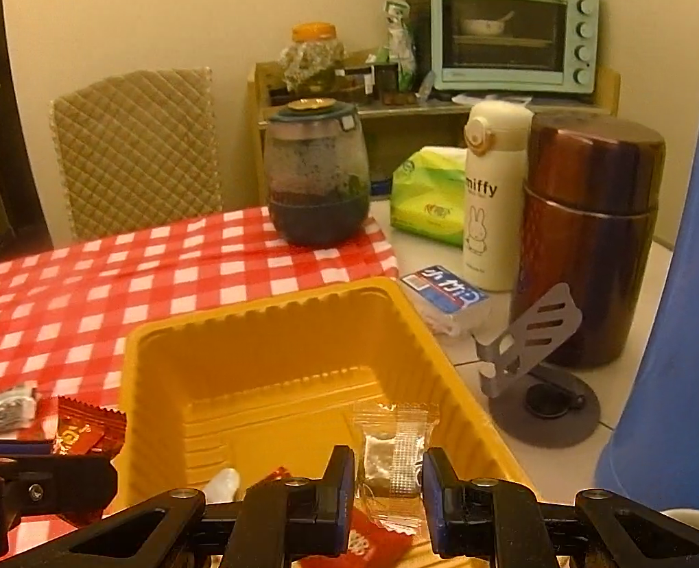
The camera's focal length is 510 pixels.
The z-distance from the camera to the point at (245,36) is 1.267 m.
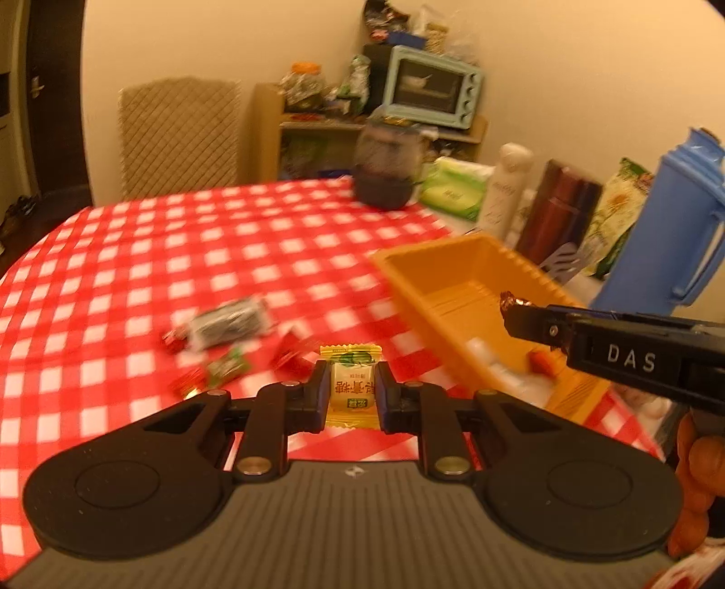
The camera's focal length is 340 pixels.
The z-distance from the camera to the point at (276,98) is 0.910 m.
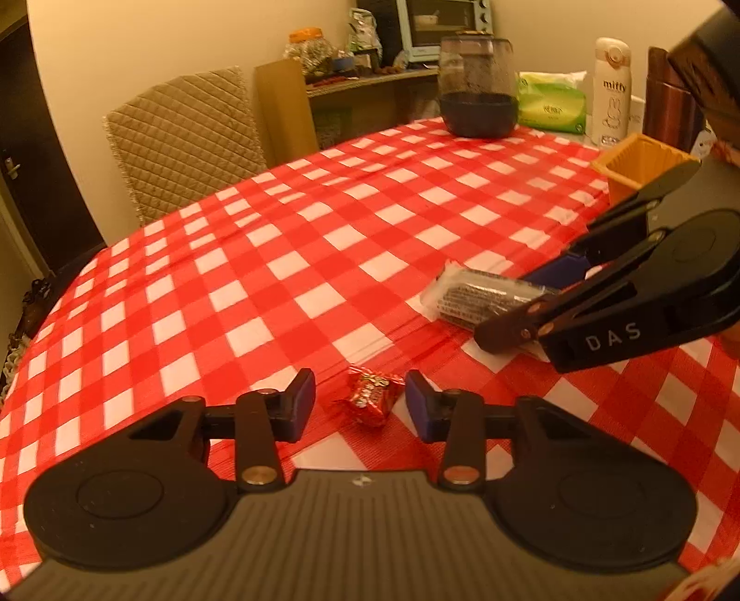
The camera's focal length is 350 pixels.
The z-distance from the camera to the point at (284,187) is 0.401 m.
